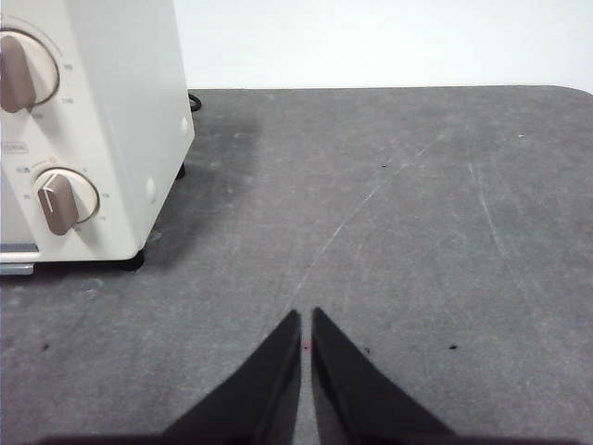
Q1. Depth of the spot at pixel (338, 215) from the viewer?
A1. ~14.5 inches.

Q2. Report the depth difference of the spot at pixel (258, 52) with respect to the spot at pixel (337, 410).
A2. ~22.5 inches.

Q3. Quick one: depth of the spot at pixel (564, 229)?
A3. ~13.7 inches.

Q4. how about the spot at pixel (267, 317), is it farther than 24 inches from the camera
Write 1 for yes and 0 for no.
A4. 0

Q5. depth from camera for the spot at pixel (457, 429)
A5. ~8.2 inches.

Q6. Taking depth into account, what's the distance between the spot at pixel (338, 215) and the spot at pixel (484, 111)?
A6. ~13.3 inches.

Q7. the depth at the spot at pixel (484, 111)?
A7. ~22.8 inches.

